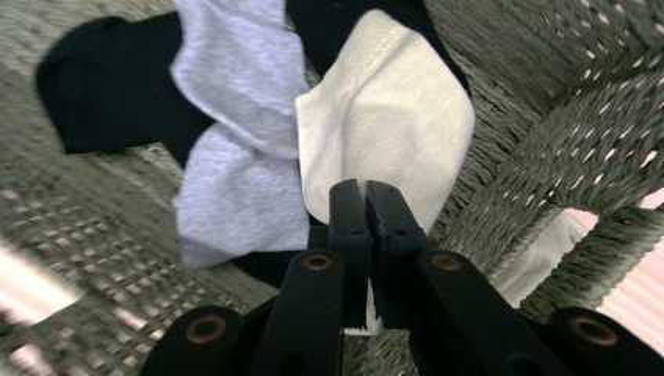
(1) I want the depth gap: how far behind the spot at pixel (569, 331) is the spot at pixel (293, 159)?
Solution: Approx. 14.0 centimetres
